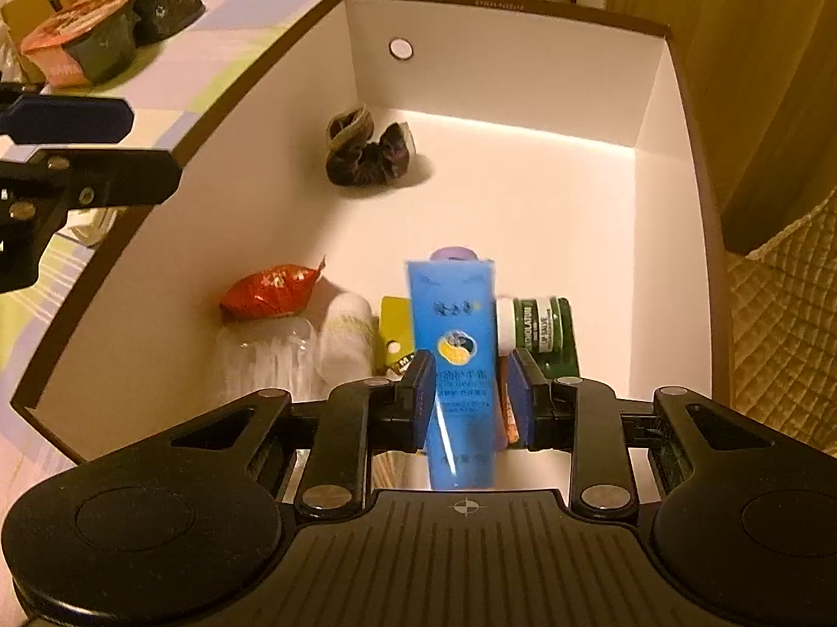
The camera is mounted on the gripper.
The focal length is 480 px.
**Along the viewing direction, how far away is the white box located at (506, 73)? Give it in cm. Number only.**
34.5

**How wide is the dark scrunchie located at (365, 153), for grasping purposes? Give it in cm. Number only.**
6.1

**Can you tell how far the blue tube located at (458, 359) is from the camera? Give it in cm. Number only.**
22.4

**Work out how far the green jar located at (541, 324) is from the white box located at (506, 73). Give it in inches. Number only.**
7.9

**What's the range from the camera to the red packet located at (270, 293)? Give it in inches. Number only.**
9.6

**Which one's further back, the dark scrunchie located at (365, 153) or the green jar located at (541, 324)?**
dark scrunchie

